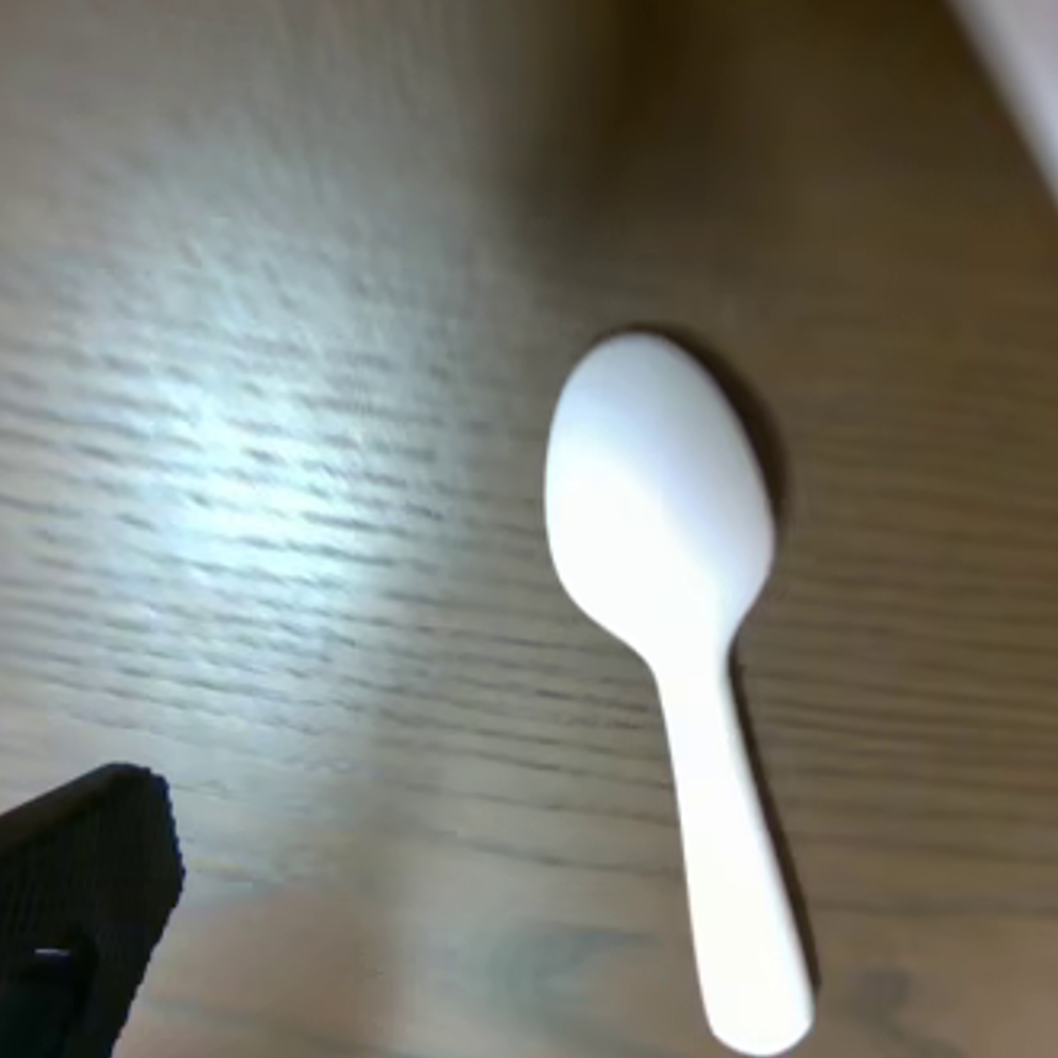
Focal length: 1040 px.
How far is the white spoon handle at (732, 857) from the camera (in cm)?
21.0
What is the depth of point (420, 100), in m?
0.135
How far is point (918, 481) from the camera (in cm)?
16.2
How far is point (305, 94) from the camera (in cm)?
13.4
